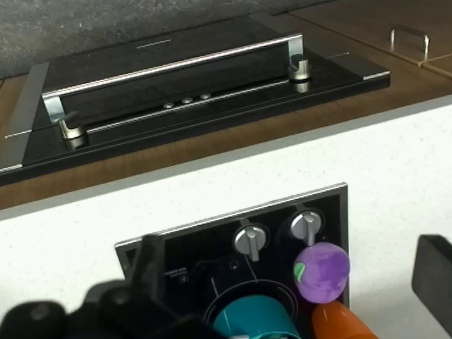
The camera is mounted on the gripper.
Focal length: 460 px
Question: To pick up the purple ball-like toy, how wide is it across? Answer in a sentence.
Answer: The physical width of the purple ball-like toy comes out to 6.6 cm.

